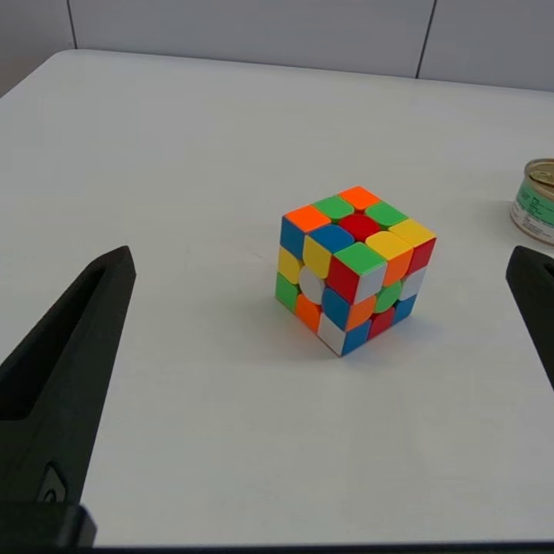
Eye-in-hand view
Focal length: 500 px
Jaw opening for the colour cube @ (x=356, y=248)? around 8.7 cm
